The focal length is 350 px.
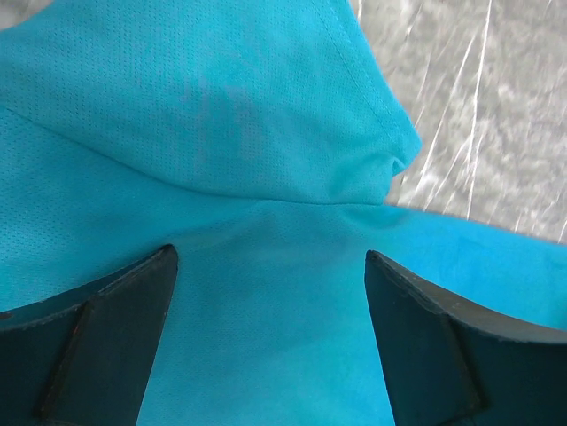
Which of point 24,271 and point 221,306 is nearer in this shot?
point 24,271

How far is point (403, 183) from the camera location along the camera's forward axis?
0.683 ft

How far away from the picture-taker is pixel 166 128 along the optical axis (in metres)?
0.13

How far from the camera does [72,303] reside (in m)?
0.08

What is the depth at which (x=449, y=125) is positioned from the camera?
216 mm

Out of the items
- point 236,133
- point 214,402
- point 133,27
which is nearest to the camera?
point 133,27

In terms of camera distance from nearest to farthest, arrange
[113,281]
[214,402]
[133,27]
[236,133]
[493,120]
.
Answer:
1. [113,281]
2. [133,27]
3. [236,133]
4. [214,402]
5. [493,120]

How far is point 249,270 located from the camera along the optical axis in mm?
171

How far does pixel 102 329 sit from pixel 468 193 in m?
0.23

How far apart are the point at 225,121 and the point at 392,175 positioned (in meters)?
0.10

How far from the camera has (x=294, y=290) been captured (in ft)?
0.60

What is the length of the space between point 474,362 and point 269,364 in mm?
139

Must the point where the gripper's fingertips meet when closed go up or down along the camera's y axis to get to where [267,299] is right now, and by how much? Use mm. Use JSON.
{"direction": "down", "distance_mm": 25}

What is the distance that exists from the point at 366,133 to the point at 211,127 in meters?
0.08

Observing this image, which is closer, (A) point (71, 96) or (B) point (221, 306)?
(A) point (71, 96)

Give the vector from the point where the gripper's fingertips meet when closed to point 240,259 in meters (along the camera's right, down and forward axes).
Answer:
(-0.014, 0.004, 0.018)

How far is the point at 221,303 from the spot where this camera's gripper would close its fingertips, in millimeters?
38

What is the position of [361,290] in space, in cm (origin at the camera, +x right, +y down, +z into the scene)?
(4.6, 4.4, 20.3)

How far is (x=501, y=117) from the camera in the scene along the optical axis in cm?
23.8

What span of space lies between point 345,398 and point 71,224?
0.18 meters

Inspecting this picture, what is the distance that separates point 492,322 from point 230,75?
125 mm

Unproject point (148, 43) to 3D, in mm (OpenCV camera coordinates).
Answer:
(-49, -63, 126)

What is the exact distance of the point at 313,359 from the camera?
199 millimetres

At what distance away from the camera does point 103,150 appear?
0.419ft

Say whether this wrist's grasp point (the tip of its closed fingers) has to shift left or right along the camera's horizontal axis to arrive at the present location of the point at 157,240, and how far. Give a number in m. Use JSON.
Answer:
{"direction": "left", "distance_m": 0.047}

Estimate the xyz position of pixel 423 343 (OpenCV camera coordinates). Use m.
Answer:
(0.035, 0.032, 0.086)
